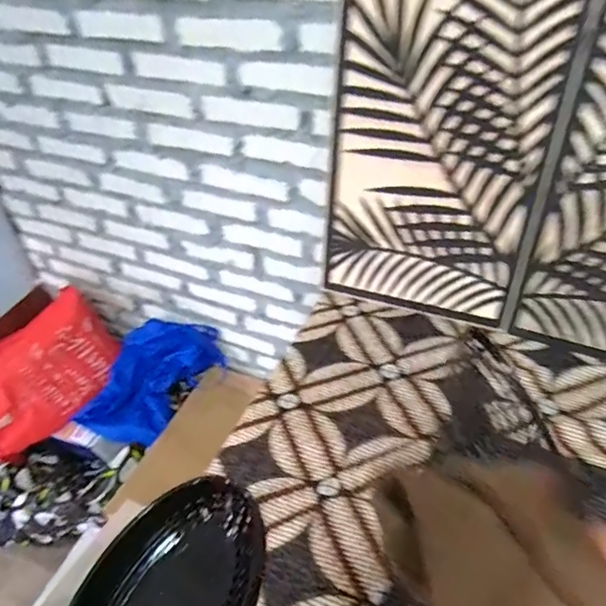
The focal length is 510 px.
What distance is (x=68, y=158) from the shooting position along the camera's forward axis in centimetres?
111.9

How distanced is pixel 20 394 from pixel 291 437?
852 mm

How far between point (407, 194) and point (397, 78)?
15.7 centimetres

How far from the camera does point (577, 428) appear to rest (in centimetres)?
64.6

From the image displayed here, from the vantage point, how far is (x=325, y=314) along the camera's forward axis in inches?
32.39

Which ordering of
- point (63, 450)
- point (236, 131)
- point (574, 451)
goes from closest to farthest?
point (574, 451), point (236, 131), point (63, 450)

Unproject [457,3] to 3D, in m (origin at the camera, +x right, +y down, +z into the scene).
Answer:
(0.187, -0.364, 0.625)

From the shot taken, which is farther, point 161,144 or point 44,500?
point 44,500

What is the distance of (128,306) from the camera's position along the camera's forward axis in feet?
4.731

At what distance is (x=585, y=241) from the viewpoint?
0.697 metres

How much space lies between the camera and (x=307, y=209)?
0.975 meters

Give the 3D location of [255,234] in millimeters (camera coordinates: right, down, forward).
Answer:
(-100, -145, 1083)

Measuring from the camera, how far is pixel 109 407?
4.188ft

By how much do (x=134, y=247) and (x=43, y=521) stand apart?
2.209 feet

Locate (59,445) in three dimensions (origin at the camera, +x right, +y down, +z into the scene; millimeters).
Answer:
(-618, 362, 1306)

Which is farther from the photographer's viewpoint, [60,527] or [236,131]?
[60,527]

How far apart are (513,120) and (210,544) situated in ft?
1.979

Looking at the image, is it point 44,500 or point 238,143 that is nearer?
point 238,143

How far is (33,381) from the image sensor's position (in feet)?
4.018

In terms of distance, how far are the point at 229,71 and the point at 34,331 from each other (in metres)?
0.923

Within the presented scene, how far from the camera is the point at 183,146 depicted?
3.339ft

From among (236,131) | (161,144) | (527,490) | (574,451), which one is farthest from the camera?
(161,144)

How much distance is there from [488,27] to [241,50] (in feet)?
1.364
